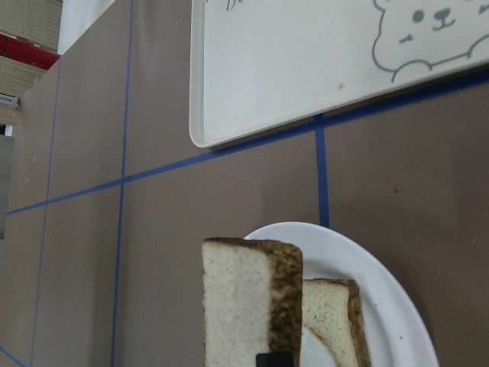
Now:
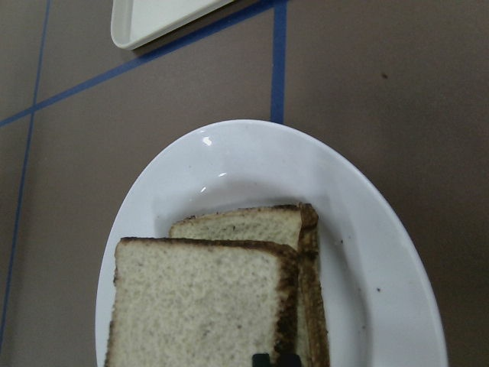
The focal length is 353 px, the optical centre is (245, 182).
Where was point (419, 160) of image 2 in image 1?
[422, 251]
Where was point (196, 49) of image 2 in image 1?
[258, 152]
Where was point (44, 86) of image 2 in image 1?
[130, 163]
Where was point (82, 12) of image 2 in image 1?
[159, 107]
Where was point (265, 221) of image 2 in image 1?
[324, 290]
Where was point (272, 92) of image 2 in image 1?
[319, 192]
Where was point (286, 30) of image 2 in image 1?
[325, 148]
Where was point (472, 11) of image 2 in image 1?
[449, 154]
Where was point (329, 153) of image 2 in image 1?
[362, 252]
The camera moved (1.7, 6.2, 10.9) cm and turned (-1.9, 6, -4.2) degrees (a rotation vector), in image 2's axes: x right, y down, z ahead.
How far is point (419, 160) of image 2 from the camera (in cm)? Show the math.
In image 1: (422, 251)
Lens distortion: small
Without the rotation = (422, 251) rotated by (1.9, -6, 4.2) degrees = (372, 247)
Parallax in y = 247 - 160 = 87 px
Pixels from centre = 247 - 182 = 65 px
Depth = (focal length · move down - pixels from centre · move ahead) / parallax = (353 · 6.2 - 65 · 10.9) / 87 = (2188.6 - 708.5) / 87 = 1480.1 / 87 = 17.0 cm
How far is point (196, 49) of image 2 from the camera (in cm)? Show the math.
In image 1: (258, 152)
Lens distortion: small
Without the rotation = (258, 152) rotated by (1.9, -6, 4.2) degrees = (224, 140)
Parallax in y = 140 - 49 = 91 px
Pixels from centre = 140 - 182 = -42 px
Depth = (focal length · move down - pixels from centre · move ahead) / parallax = (353 · 6.2 - (-42) · 10.9) / 91 = (2188.6 - (-457.8)) / 91 = 2646.4 / 91 = 29.1 cm
